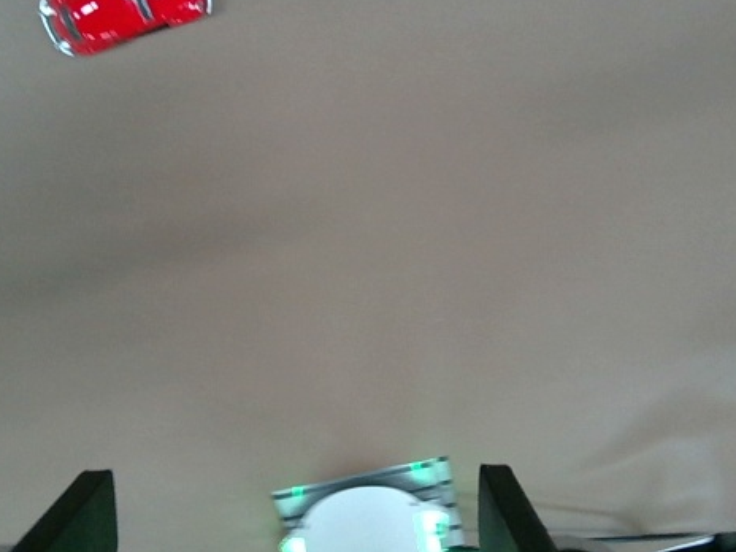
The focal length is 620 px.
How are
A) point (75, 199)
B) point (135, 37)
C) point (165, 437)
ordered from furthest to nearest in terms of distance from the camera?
point (165, 437) → point (75, 199) → point (135, 37)

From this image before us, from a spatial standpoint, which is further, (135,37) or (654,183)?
(654,183)

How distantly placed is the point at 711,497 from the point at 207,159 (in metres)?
0.727

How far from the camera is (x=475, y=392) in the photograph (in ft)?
2.135

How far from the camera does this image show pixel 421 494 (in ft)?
2.372

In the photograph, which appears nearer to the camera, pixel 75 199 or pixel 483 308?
pixel 75 199

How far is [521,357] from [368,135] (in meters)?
0.286

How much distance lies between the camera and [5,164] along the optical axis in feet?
1.539

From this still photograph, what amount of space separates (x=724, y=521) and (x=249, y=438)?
2.019 ft

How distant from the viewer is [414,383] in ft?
2.083

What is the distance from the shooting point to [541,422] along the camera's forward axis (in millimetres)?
684

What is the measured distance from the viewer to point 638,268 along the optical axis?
0.591 m

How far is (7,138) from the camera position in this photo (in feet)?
1.506

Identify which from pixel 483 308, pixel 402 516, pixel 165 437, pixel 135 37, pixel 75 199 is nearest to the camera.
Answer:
pixel 135 37

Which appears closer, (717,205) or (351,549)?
(717,205)

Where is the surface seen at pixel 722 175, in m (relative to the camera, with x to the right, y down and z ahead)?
(0.312, -0.089, 0.548)

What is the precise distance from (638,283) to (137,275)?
46.7cm

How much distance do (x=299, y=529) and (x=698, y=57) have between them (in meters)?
0.629

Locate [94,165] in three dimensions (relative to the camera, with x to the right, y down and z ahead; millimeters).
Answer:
(-220, -88, 478)

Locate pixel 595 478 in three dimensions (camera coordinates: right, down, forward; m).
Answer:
(0.266, 0.237, 0.743)

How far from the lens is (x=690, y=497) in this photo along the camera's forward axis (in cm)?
78.2

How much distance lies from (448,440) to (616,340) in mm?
205

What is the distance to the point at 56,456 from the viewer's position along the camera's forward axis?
631 mm
